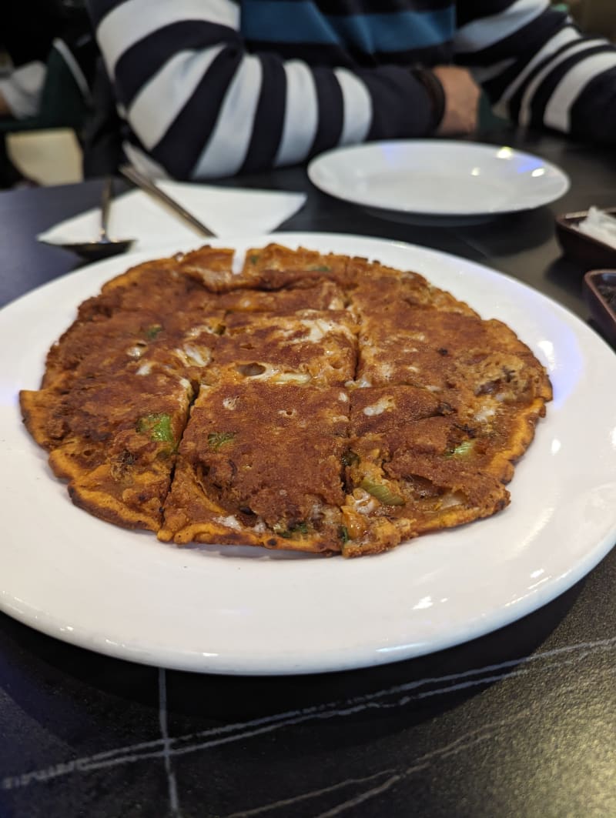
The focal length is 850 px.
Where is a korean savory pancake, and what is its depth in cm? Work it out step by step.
Pixel: (286, 403)
Endpoints: (20, 395), (543, 412)
Size in the image = sqrt((543 - 20)^2 + (412 - 395)^2) = 523 px
Actual size: about 22.5 cm
Depth = focal length * actual size / size in the image = 850 * 22.5 / 523 = 36.6 cm
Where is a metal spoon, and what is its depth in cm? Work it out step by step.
Pixel: (104, 237)
Endpoints: (92, 260), (112, 178)
Size in the image = sqrt((112 - 92)^2 + (260 - 178)^2) = 84 px
Actual size: about 5.0 cm
Depth = focal length * actual size / size in the image = 850 * 5.0 / 84 = 50.6 cm
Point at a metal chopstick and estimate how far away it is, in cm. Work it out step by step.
Pixel: (162, 198)
Endpoints: (121, 166), (214, 235)
Size in the image = sqrt((214 - 121)^2 + (235 - 166)^2) = 116 px
Actual size: about 7.5 cm
Depth = focal length * actual size / size in the image = 850 * 7.5 / 116 = 55.0 cm
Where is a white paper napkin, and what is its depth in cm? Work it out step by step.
Pixel: (177, 230)
Endpoints: (37, 237), (304, 200)
Size in the image = sqrt((304 - 37)^2 + (237 - 200)^2) = 270 px
Actual size: about 17.2 cm
Depth = focal length * actual size / size in the image = 850 * 17.2 / 270 = 54.1 cm
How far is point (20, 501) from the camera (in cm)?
32.5
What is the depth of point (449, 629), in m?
0.287
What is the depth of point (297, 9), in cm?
67.2
